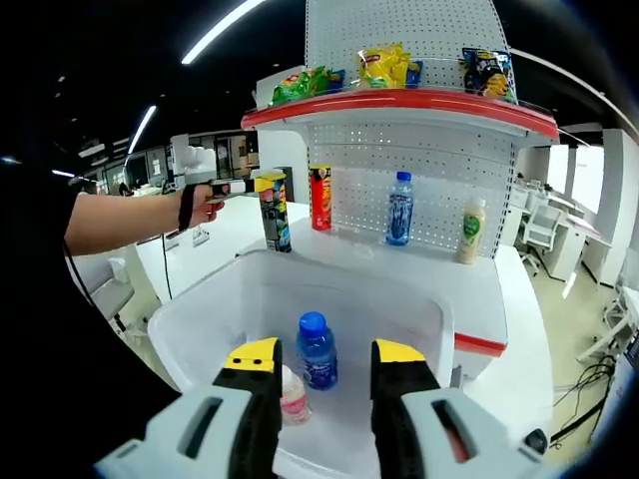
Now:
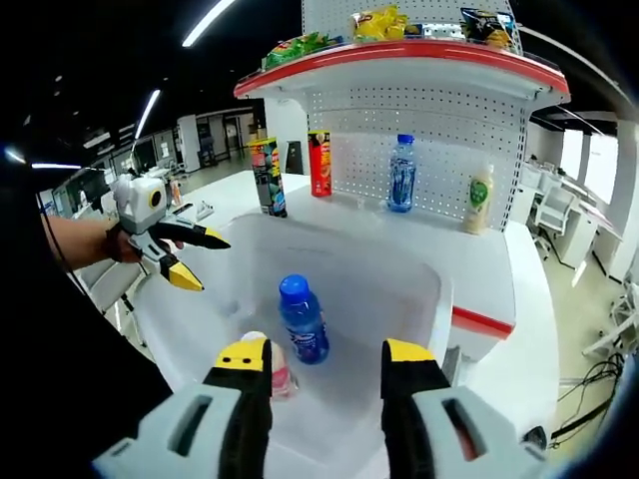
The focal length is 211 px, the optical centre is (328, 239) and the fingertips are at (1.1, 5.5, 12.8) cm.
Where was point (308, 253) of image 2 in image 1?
[318, 289]
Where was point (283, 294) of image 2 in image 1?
[302, 329]
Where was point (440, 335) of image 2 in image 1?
[445, 360]
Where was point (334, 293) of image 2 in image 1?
[343, 325]
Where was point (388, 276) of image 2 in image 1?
[396, 310]
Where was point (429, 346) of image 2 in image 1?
[438, 370]
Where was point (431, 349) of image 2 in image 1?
[438, 372]
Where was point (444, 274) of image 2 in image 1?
[446, 307]
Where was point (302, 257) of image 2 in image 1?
[312, 293]
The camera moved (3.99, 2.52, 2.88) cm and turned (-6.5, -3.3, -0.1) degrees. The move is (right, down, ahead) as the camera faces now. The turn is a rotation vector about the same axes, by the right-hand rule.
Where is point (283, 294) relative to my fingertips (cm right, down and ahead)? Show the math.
In image 1: (302, 329)
Lens distortion: small
Corrected for the turn = (302, 329) rotated by (6.5, 3.3, 0.1) degrees = (315, 301)
Shift in x = 315 - 283 = 32 px
Pixels from centre = 315 - 328 = -13 px
Depth = (focal length · move right - pixels from centre · move ahead) / shift = (211 · 3.99 - (-13) · 2.88) / 32 = (841.89 - (-37.44)) / 32 = 879.33 / 32 = 27.5 cm
Right of the camera ≈ -6.2 cm
Down from the camera ≈ 7.5 cm
Offset = (right, down, depth) - fingertips = (-6.2, 7.5, 27.5) - (1.1, 5.5, 12.8) = (-7.3, 2.0, 14.7) cm
Is that point where the fingertips would close? no
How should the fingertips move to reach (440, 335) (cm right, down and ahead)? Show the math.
In image 1: (445, 360)
Lens distortion: too large to triangulate
Estimated depth ≈ 16.7 cm
Right of the camera ≈ 10.8 cm
Down from the camera ≈ 9.3 cm
Offset = (right, down, depth) - fingertips = (10.8, 9.3, 16.7) - (1.1, 5.5, 12.8) = (9.7, 3.8, 3.9) cm
Is that point where the fingertips would close? no
